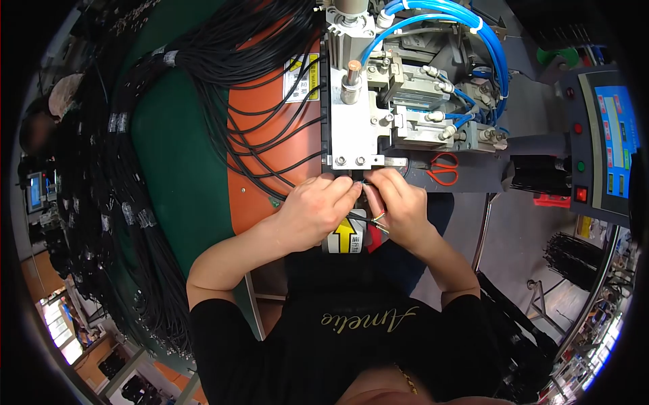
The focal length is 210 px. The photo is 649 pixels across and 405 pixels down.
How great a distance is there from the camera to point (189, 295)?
0.830 feet

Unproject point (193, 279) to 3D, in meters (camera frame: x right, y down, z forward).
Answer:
(-0.215, 0.127, 0.265)

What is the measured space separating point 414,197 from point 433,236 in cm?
7.6

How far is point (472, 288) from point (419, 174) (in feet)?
0.842

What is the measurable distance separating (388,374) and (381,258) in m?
0.317

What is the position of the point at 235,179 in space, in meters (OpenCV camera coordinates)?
(-0.143, -0.033, 0.301)

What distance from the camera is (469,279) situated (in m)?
0.282

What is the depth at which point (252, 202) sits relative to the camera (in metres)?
0.307

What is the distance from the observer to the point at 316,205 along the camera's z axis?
8.83 inches

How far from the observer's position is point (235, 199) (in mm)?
308

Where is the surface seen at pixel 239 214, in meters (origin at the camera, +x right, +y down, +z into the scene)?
(-0.141, 0.023, 0.310)

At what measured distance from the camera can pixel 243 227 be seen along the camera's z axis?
0.312 metres

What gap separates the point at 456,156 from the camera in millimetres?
393

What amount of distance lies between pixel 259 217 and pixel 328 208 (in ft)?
0.447

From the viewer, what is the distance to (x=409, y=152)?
0.399 metres

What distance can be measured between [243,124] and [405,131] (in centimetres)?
23.1

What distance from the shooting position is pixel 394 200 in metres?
0.241
